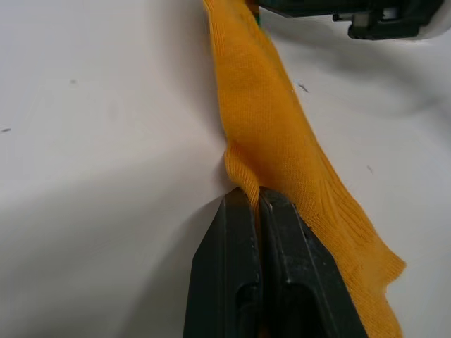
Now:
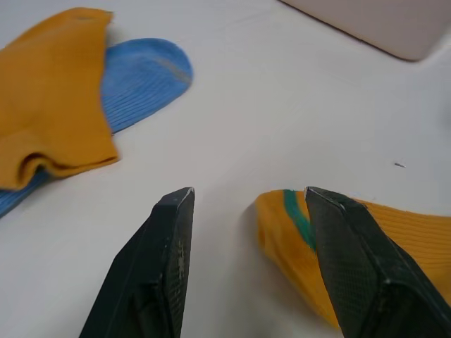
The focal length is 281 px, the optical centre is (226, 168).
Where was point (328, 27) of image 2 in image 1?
out of view
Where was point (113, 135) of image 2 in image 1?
out of view
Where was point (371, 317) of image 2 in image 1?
on the gripper
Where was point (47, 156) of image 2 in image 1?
out of view
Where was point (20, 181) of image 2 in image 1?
out of view
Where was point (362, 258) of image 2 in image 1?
on the gripper
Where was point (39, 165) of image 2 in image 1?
out of view
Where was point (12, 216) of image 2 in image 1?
out of view
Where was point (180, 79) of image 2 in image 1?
out of view
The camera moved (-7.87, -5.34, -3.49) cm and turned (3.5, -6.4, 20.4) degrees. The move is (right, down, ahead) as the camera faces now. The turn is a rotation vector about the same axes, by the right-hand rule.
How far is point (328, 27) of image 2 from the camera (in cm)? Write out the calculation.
In image 1: out of view, so can't triangulate
Estimated depth: about 34.7 cm
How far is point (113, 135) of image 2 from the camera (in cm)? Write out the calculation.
In image 1: out of view, so can't triangulate
Estimated depth: about 18.3 cm
